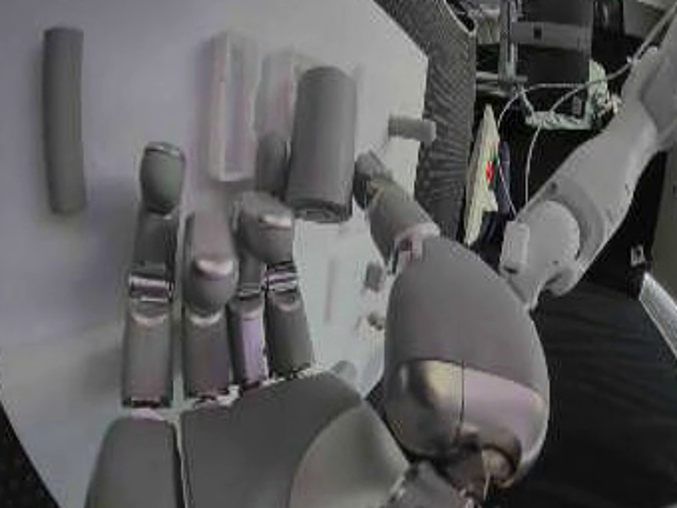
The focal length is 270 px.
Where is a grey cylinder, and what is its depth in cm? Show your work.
Location: (323, 126)
Endpoints: (292, 142), (354, 145)
Apparent size = sqrt((354 - 292)^2 + (145 - 142)^2) = 62 px
True size ≈ 2.9 cm
Depth = focal length * true size / apparent size = 270 * 2.9 / 62 = 12.6 cm
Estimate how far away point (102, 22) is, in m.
0.072
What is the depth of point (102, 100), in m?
0.080
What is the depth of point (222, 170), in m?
0.116
